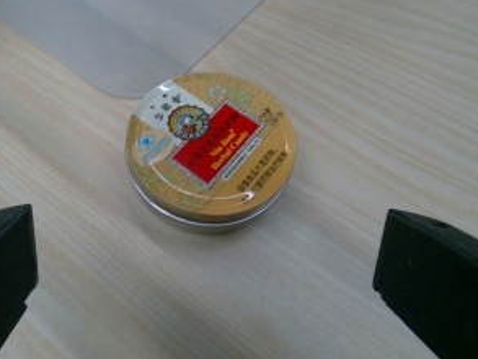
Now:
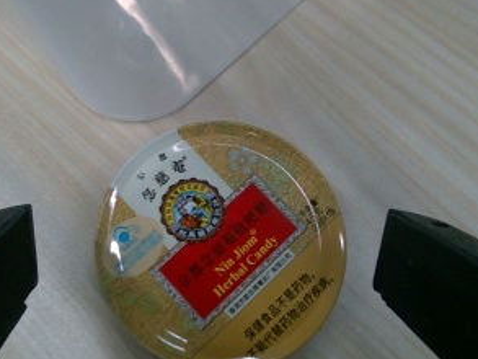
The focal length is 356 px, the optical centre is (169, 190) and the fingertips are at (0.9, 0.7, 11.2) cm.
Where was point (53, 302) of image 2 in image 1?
[90, 215]
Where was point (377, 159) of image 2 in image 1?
[309, 103]
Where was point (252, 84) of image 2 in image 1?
[215, 68]
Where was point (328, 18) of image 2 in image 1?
[259, 30]
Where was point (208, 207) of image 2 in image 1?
[199, 120]
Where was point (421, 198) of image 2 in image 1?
[344, 123]
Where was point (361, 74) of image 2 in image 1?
[287, 58]
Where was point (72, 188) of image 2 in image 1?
[98, 141]
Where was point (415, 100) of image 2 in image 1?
[325, 68]
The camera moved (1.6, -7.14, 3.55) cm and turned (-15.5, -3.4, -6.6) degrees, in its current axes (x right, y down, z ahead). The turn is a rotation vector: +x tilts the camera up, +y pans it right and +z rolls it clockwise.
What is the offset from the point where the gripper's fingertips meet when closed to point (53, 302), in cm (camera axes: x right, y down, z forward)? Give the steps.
In image 1: (90, 215)
Lens distortion: small
With the camera's turn undone = (90, 215) rotated by (15.5, 3.4, 6.6) degrees = (114, 110)
Disparity in y = 110 - 302 = -192 px
Pixels from centre = 110 - 190 = -80 px
Depth = (focal length * move down - pixels from centre * move ahead) / disparity = (356 * (-7.14) - (-80) * 3.55) / (-192) = (-2541.84 - (-284)) / (-192) = -2257.84 / (-192) = 11.8 cm
Right of the camera = (x - centre x) * depth / focal length = (53 - 169) * 11.8 / 356 = -3.8 cm
Down from the camera = (y - centre y) * depth / focal length = (302 - 190) * 11.8 / 356 = 3.7 cm
Offset = (right, down, depth) - fingertips = (-3.8, 3.7, 11.8) - (0.9, 0.7, 11.2) = (-4.7, 3.0, 0.6) cm
Between the fingers? no
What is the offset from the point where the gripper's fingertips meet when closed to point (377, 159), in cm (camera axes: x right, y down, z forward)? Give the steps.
In image 1: (309, 103)
Lens distortion: small
With the camera's turn undone = (309, 103) rotated by (15.5, 3.4, 6.6) degrees = (367, 8)
Disparity in y = 8 - 159 = -151 px
Pixels from centre = 8 - 190 = -182 px
Depth = (focal length * move down - pixels from centre * move ahead) / disparity = (356 * (-7.14) - (-182) * 3.55) / (-151) = (-2541.84 - (-646.1)) / (-151) = -1895.74 / (-151) = 12.6 cm
Right of the camera = (x - centre x) * depth / focal length = (377 - 169) * 12.6 / 356 = 7.4 cm
Down from the camera = (y - centre y) * depth / focal length = (159 - 190) * 12.6 / 356 = -1.1 cm
Offset = (right, down, depth) - fingertips = (7.4, -1.1, 12.6) - (0.9, 0.7, 11.2) = (6.5, -1.8, 1.4) cm
Between the fingers? no
